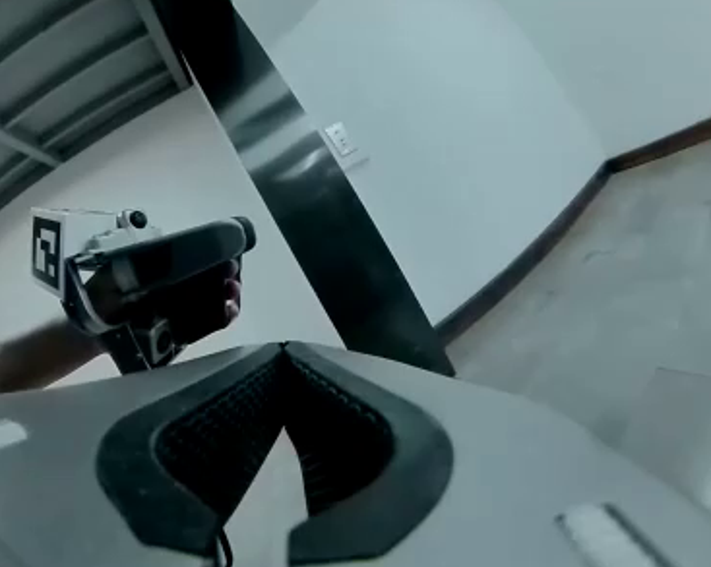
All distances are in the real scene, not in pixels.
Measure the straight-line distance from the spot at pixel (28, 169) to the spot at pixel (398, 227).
Estimated: 343 centimetres.
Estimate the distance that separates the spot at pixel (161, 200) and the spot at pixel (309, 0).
Close to 210 centimetres.
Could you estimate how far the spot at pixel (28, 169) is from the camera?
Around 158 centimetres.
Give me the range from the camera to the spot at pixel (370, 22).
Close to 177 centimetres.
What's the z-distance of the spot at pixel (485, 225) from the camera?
About 208 centimetres.
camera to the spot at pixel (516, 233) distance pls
About 216 centimetres.
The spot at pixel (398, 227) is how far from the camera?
Looks like 191 centimetres.
